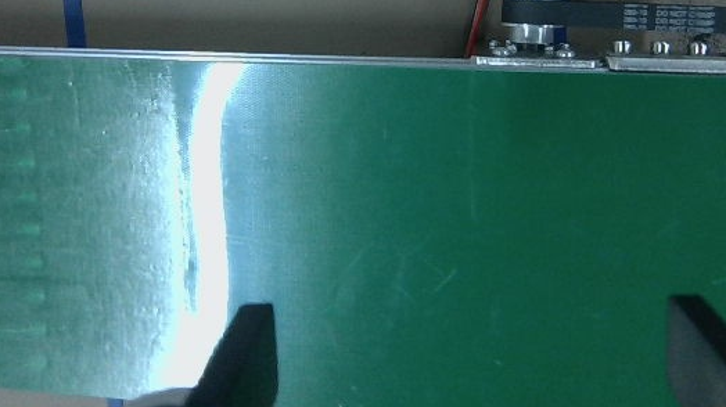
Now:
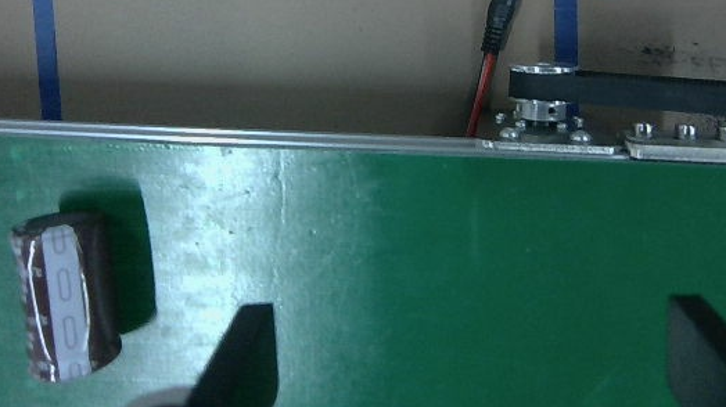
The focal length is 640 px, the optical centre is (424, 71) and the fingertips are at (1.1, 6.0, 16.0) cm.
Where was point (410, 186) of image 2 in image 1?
[406, 99]
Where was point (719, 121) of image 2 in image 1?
[691, 38]
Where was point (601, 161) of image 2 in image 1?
[583, 72]
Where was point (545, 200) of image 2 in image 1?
[532, 109]
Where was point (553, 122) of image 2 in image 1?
[542, 45]
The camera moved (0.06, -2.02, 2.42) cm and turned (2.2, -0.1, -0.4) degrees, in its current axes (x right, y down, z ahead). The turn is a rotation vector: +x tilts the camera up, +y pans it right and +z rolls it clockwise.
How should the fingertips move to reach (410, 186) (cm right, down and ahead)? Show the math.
Same point in image 1: (406, 99)
Lens distortion: small
With the camera's turn undone = (406, 99) rotated by (-2.2, 0.1, 0.4) degrees = (407, 124)
Shift in y = 124 − 186 = -62 px
Pixels from centre = 124 − 71 = 53 px
Depth = (focal length × move down − pixels from centre × move ahead) ÷ shift = (640 × (-2.02) − 53 × 2.42) ÷ (-62) = (-1292.8 − 128.26) ÷ (-62) = -1421.06 ÷ (-62) = 22.9 cm
Right of the camera = (x − centre x) × depth ÷ focal length = (410 − 424) × 22.9 ÷ 640 = -0.5 cm
Down from the camera = (y − centre y) × depth ÷ focal length = (186 − 71) × 22.9 ÷ 640 = 4.1 cm
From the fingertips = (right, down, depth) − fingertips = (-0.5, 4.1, 22.9) − (1.1, 6.0, 16.0) = (-1.6, -1.9, 6.9) cm
Between the fingers? no
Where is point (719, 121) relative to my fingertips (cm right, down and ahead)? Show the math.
Same point in image 1: (691, 38)
Lens distortion: small
With the camera's turn undone = (691, 38) rotated by (-2.2, 0.1, 0.4) degrees = (692, 64)
Shift in y = 64 − 121 = -57 px
Pixels from centre = 64 − 71 = -7 px
Depth = (focal length × move down − pixels from centre × move ahead) ÷ shift = (640 × (-2.02) − (-7) × 2.42) ÷ (-57) = (-1292.8 − (-16.94)) ÷ (-57) = -1275.86 ÷ (-57) = 22.4 cm
Right of the camera = (x − centre x) × depth ÷ focal length = (719 − 424) × 22.4 ÷ 640 = 10.3 cm
Down from the camera = (y − centre y) × depth ÷ focal length = (121 − 71) × 22.4 ÷ 640 = 1.8 cm
From the fingertips = (right, down, depth) − fingertips = (10.3, 1.8, 22.4) − (1.1, 6.0, 16.0) = (9.2, -4.2, 6.4) cm
Between the fingers? no
